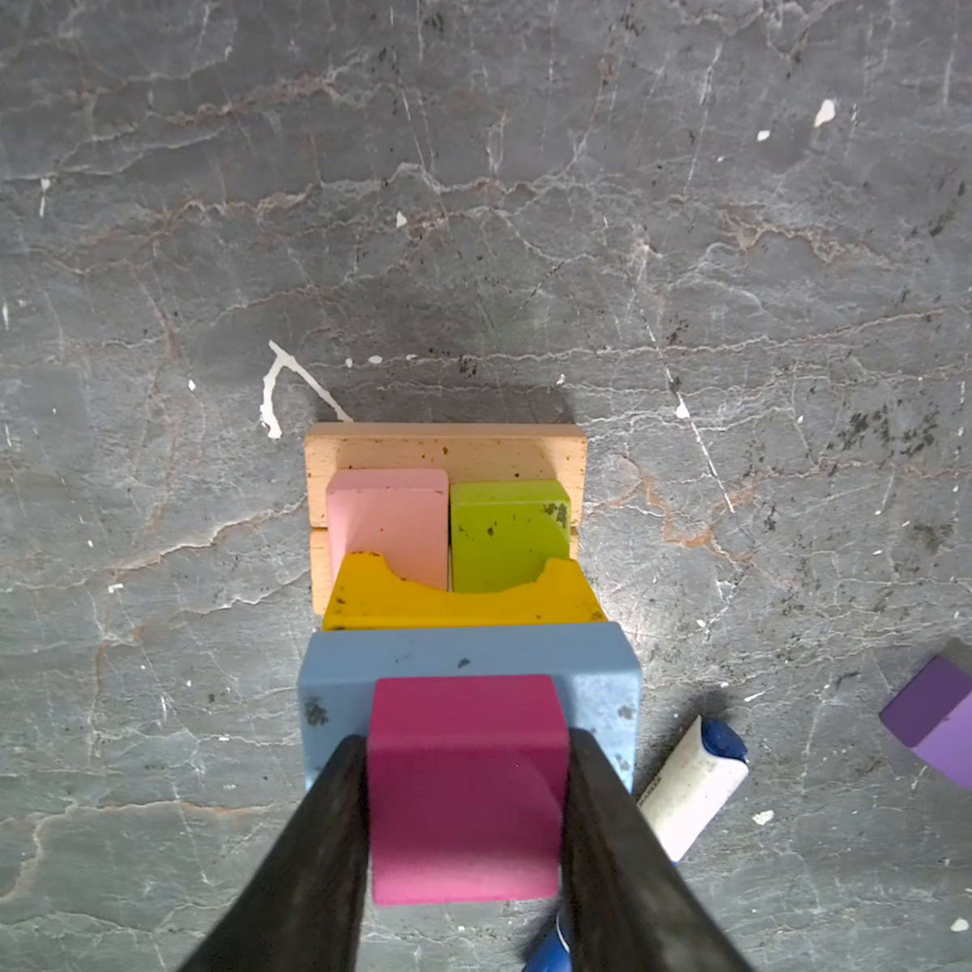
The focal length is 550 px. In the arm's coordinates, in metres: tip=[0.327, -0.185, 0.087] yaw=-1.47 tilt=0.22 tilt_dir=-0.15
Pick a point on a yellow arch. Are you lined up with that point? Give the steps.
Yellow arch: pixel (445, 603)
Going straight down, the gripper lands at: (461, 775)
Gap right in the picture ≈ -0.001 m
Gap up in the picture ≈ 0.017 m
Picture right, in the arm's axes = (cos(yaw), sin(yaw)) = (cos(-1.47), sin(-1.47)) = (0.101, -0.995)
Picture up, in the arm's axes = (-sin(yaw), cos(yaw)) = (0.995, 0.101)
Move = gap right × picture right + gap up × picture up = -0.001 × (0.101, -0.995) + 0.017 × (0.995, 0.101) = (0.017, 0.003) m
New position = tip + move = (0.327, -0.185) + (0.017, 0.003) = (0.344, -0.182) m
Length of the move = √(0.017² + 0.003²) = 0.017 m
Lined up (within 0.02 m)? 0.017 < 0.02, so yes
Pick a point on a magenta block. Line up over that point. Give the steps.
Magenta block: pixel (463, 808)
Going straight down, the gripper lands at: (461, 775)
Gap right in the picture ≈ 0.000 m
Gap up in the picture ≈ 0.005 m (as if seen from straight overhead; perspective puts the point's pixel below the landing spot)
Picture right, in the arm's axes = (cos(yaw), sin(yaw)) = (cos(-1.47), sin(-1.47)) = (0.101, -0.995)
Picture up, in the arm's axes = (-sin(yaw), cos(yaw)) = (0.995, 0.101)
Move = gap right × picture right + gap up × picture up = 0.000 × (0.101, -0.995) + 0.005 × (0.995, 0.101) = (0.005, 0.001) m
New position = tip + move = (0.327, -0.185) + (0.005, 0.001) = (0.332, -0.184) m
Length of the move = √(0.005² + 0.001²) = 0.005 m
Lined up to begin with (within 0.02 m)? 0.005 < 0.02, so yes
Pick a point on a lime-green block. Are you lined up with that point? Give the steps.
Lime-green block: pixel (510, 535)
Going straight down, the gripper lands at: (461, 775)
Gap right in the picture ≈ 0.015 m
Gap up in the picture ≈ 0.023 m
Picture right, in the arm's axes = (cos(yaw), sin(yaw)) = (cos(-1.47), sin(-1.47)) = (0.101, -0.995)
Picture up, in the arm's axes = (-sin(yaw), cos(yaw)) = (0.995, 0.101)
Move = gap right × picture right + gap up × picture up = 0.015 × (0.101, -0.995) + 0.023 × (0.995, 0.101) = (0.024, -0.013) m
New position = tip + move = (0.327, -0.185) + (0.024, -0.013) = (0.351, -0.198) m
Length of the move = √(0.024² + (-0.013)²) = 0.027 m
Lined up (within 0.02 m)? 0.027 ≥ 0.02, so no
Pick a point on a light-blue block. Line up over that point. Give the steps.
Light-blue block: pixel (445, 652)
Going straight down, the gripper lands at: (461, 775)
Gap right in the picture ≈ -0.002 m
Gap up in the picture ≈ 0.016 m
Picture right, in the arm's axes = (cos(yaw), sin(yaw)) = (cos(-1.47), sin(-1.47)) = (0.101, -0.995)
Picture up, in the arm's axes = (-sin(yaw), cos(yaw)) = (0.995, 0.101)
Move = gap right × picture right + gap up × picture up = -0.002 × (0.101, -0.995) + 0.016 × (0.995, 0.101) = (0.016, 0.004) m
New position = tip + move = (0.327, -0.185) + (0.016, 0.004) = (0.343, -0.181) m
Length of the move = √(0.016² + 0.004²) = 0.016 m
Lined up to begin with (within 0.02 m)? 0.016 < 0.02, so yes
